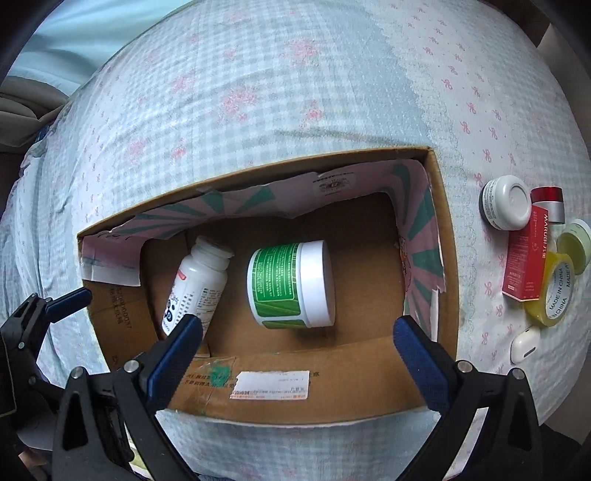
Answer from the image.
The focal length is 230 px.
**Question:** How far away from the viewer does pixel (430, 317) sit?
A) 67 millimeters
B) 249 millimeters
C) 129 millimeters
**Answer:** C) 129 millimeters

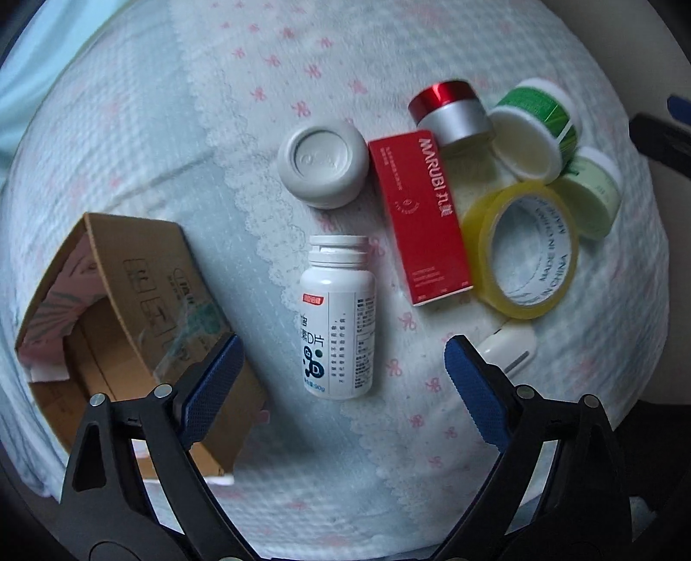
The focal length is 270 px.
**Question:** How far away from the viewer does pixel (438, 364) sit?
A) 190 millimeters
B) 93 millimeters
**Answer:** A) 190 millimeters

